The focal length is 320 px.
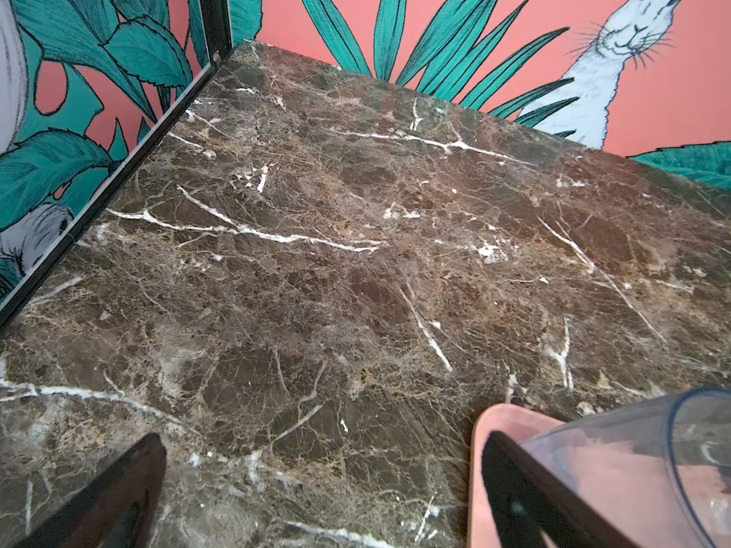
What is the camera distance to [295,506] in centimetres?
23.2

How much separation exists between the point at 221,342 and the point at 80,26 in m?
0.315

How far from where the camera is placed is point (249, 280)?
0.300m

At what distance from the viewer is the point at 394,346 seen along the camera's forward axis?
30.7 centimetres

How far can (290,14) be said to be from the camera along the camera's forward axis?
0.454 m

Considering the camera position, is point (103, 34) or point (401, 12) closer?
point (103, 34)

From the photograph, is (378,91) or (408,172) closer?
(408,172)

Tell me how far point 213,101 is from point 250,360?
32.7cm

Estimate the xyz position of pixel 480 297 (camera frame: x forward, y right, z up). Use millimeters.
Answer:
(354, 114, -21)

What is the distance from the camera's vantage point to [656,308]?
0.403m

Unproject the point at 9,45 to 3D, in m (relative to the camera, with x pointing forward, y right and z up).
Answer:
(0.217, -0.285, 0.172)

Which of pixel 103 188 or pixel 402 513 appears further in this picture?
pixel 103 188

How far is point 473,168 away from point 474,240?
0.110 metres

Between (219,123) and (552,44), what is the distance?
1.431 feet

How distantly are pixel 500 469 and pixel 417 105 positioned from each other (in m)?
0.483

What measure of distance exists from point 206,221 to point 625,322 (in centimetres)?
44.8

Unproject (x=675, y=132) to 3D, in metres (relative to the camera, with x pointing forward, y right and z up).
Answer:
(0.509, 0.420, 0.184)

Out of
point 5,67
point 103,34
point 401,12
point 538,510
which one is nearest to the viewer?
point 538,510

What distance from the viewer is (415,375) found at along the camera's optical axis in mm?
299

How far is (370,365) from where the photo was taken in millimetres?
292

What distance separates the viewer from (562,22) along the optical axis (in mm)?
427

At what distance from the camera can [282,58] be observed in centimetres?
47.1

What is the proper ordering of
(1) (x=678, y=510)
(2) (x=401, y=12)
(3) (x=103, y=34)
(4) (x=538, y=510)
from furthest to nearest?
(2) (x=401, y=12), (3) (x=103, y=34), (1) (x=678, y=510), (4) (x=538, y=510)
